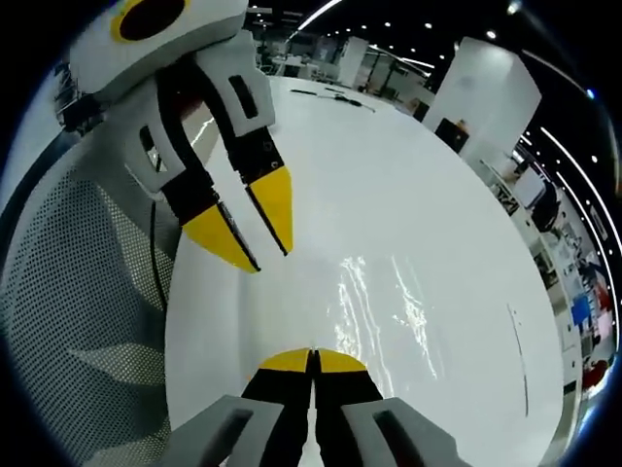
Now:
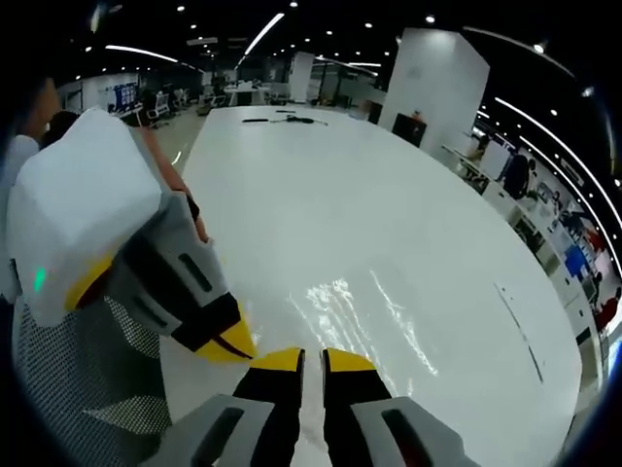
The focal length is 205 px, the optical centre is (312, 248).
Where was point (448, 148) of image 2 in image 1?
[486, 164]
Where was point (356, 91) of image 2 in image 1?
[404, 87]
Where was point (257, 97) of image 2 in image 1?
[304, 73]
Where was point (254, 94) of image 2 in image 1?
[301, 70]
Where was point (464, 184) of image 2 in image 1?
[495, 201]
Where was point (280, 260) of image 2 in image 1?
[310, 228]
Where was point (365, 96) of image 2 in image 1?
[414, 94]
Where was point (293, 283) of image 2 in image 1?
[319, 254]
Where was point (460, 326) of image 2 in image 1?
[466, 337]
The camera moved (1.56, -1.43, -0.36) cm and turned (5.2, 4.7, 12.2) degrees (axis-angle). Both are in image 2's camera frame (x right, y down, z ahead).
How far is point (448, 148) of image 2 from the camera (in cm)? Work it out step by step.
Same point in image 1: (486, 164)
Lens distortion: too large to triangulate
Estimated depth ≈ 180.8 cm
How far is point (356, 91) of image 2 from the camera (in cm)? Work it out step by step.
Same point in image 1: (404, 87)
Lens distortion: too large to triangulate
Estimated depth ≈ 391.1 cm
